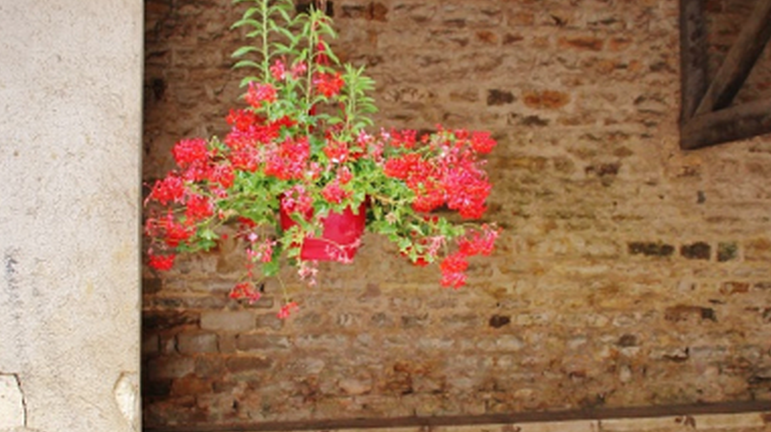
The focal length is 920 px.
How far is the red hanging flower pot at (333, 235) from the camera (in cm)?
247.7
